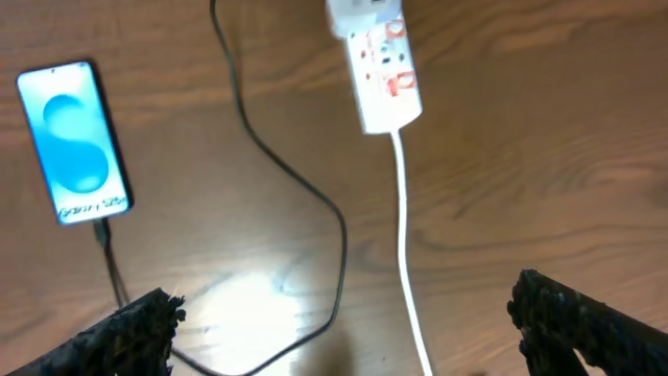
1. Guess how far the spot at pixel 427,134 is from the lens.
Around 386 mm.
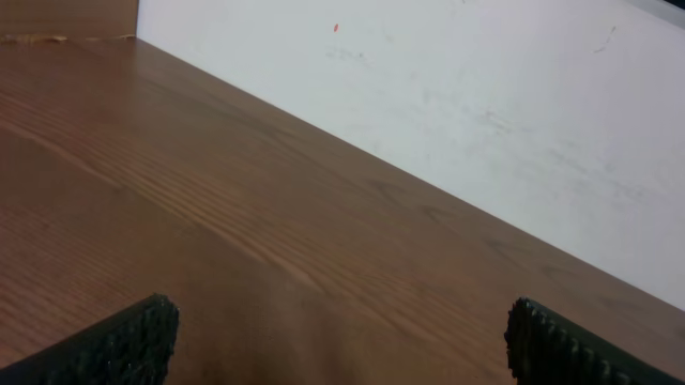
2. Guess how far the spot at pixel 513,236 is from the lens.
Around 575 mm.
